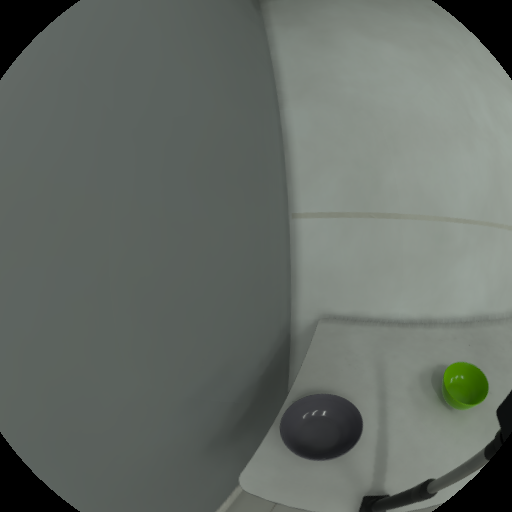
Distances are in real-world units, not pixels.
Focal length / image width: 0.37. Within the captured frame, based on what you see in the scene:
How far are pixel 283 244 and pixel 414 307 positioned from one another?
52.4 cm

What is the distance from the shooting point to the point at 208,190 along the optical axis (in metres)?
0.270

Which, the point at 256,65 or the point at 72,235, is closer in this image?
the point at 72,235

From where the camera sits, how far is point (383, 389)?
27.5 cm

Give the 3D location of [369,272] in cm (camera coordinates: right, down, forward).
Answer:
(37.1, 5.4, 53.3)

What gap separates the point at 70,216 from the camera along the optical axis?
10.4 cm

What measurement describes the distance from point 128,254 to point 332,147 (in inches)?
24.27

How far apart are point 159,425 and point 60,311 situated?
0.706 ft

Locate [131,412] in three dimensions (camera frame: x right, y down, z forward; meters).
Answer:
(-0.155, 0.195, 0.137)

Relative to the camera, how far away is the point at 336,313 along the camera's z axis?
2.011 feet

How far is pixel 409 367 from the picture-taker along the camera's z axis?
30.5cm

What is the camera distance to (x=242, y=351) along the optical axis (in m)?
0.379

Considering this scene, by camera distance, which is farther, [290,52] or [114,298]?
[290,52]

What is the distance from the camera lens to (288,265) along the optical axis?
0.636 metres

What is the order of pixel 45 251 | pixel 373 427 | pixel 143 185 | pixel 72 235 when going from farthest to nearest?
pixel 373 427 > pixel 143 185 > pixel 72 235 > pixel 45 251

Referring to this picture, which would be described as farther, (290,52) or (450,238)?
(290,52)

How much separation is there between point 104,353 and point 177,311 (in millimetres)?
113

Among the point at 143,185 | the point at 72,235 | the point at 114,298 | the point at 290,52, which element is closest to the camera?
the point at 72,235

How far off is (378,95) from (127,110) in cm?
71.5

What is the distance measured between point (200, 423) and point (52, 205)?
15.68 inches

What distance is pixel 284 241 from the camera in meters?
0.589

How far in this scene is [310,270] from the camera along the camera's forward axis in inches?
24.77

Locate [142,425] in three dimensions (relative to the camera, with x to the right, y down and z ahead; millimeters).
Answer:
(-153, 229, 144)
